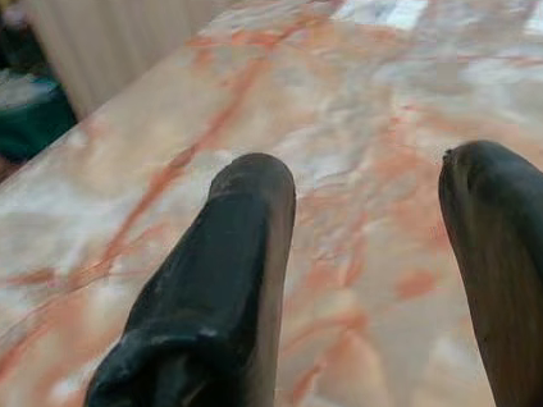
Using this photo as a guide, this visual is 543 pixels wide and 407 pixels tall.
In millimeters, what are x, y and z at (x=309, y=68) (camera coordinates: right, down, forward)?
(40, -139, 530)

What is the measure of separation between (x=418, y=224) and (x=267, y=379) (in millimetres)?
281

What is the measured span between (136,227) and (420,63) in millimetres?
316

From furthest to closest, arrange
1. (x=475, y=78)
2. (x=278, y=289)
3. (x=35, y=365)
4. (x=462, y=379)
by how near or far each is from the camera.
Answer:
1. (x=475, y=78)
2. (x=35, y=365)
3. (x=462, y=379)
4. (x=278, y=289)

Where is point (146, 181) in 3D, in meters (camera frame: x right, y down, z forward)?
(-0.099, -0.018, 0.423)

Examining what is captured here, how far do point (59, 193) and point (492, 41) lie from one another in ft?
1.438

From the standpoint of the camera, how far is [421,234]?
33.0 centimetres

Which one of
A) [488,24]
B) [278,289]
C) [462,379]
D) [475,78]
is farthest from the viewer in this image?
[488,24]

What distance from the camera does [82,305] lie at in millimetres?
333

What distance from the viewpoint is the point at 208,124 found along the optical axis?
475 mm

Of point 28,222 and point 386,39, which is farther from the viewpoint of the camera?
point 386,39

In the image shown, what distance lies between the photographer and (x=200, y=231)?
0.231ft

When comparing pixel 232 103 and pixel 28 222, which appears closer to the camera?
pixel 28 222

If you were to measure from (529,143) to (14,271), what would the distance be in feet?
1.271

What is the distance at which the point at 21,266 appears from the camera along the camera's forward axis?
37.0 centimetres

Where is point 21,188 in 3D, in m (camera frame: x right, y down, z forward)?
(-0.206, -0.012, 0.444)

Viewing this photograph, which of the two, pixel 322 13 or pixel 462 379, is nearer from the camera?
pixel 462 379

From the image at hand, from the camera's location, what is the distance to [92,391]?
0.067 metres

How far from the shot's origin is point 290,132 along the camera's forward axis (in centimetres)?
44.5

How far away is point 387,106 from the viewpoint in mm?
452

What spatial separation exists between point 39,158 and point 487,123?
39.0cm

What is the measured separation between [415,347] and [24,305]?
0.806 ft

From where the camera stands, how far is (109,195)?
0.418m
